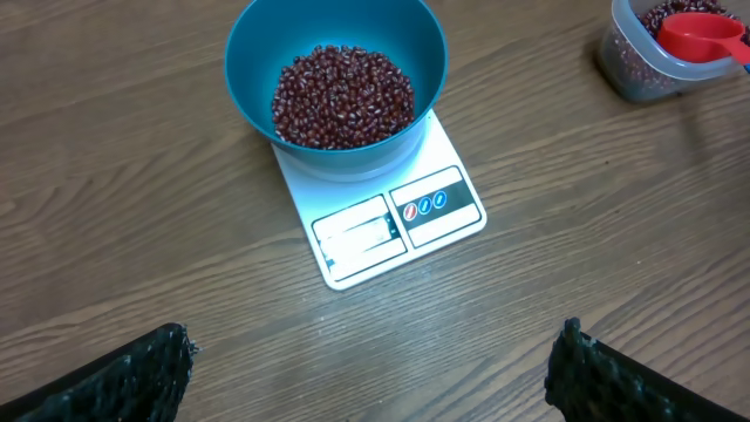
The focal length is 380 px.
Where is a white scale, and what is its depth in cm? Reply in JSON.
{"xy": [387, 211], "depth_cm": 33.1}
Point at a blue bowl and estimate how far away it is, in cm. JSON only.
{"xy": [283, 27], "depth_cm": 32.5}
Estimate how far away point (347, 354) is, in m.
0.312
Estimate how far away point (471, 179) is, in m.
0.364
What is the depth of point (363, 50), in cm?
35.2
